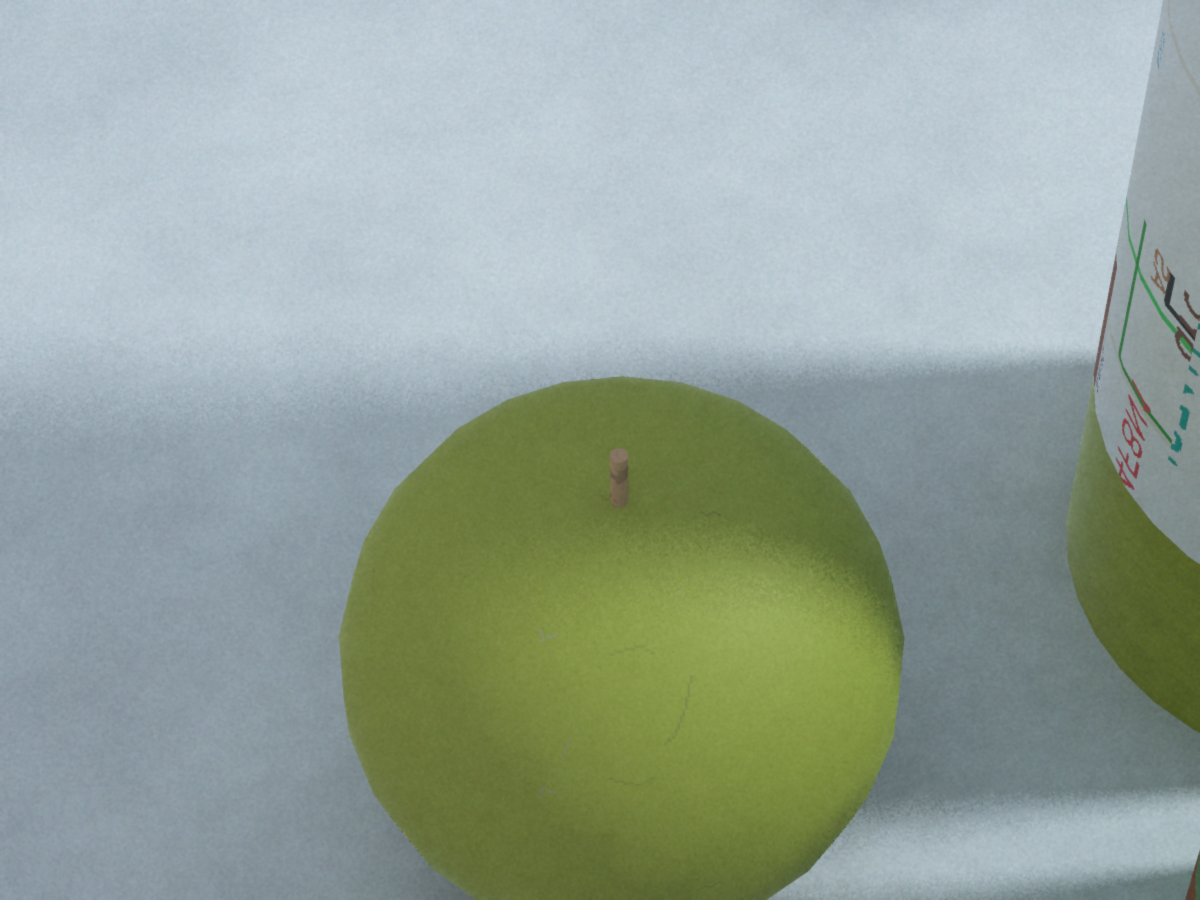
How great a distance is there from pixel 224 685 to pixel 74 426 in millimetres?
62

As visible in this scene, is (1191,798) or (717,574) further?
(1191,798)

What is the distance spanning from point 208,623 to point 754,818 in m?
0.121

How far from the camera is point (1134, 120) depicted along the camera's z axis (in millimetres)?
558

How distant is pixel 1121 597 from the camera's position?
0.472 metres

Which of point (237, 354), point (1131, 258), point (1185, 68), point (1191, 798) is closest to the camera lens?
point (1185, 68)

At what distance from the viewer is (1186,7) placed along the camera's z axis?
39.0 cm

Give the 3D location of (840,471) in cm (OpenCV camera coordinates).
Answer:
(4.1, 0.4, 50.8)

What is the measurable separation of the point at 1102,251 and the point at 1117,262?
95 millimetres

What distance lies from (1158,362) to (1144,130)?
1.34 inches

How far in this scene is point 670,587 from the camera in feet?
1.321

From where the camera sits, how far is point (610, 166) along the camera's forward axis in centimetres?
55.3

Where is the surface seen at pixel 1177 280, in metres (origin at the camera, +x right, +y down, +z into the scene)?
(0.081, -0.024, 0.415)

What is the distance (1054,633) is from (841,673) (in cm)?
8.6

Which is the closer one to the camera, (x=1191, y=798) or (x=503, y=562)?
(x=503, y=562)

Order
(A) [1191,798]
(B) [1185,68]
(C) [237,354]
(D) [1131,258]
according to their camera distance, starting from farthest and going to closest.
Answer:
1. (C) [237,354]
2. (A) [1191,798]
3. (D) [1131,258]
4. (B) [1185,68]

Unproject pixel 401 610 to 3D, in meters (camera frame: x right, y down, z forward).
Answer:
(-0.028, 0.022, 0.414)

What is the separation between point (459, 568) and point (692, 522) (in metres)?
0.033

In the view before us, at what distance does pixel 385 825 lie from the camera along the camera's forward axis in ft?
1.530

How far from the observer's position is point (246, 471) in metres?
0.510

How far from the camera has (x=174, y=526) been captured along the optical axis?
503 mm

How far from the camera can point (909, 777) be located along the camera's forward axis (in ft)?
1.544
